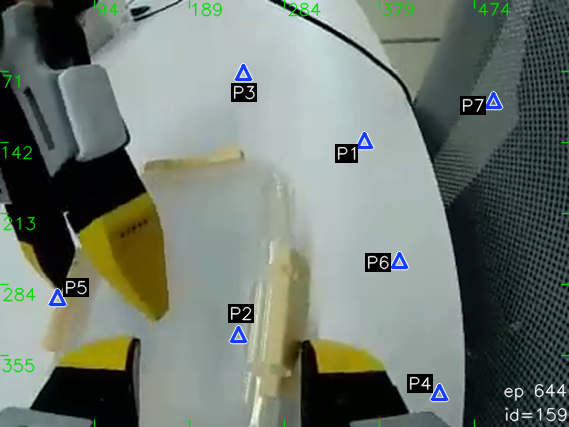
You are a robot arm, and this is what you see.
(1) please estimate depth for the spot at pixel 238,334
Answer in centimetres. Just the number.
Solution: 18.9
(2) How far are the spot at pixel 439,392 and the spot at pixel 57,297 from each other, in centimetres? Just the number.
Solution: 28.9
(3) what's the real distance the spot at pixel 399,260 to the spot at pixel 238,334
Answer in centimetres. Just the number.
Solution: 11.0
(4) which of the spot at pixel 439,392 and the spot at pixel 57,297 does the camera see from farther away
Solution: spot at pixel 57,297
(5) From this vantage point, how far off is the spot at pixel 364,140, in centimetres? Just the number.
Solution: 25.9
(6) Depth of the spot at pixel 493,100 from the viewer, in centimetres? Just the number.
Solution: 19.4
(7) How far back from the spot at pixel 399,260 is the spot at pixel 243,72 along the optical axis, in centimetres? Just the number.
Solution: 15.3
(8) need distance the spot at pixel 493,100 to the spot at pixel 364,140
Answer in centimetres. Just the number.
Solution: 11.4
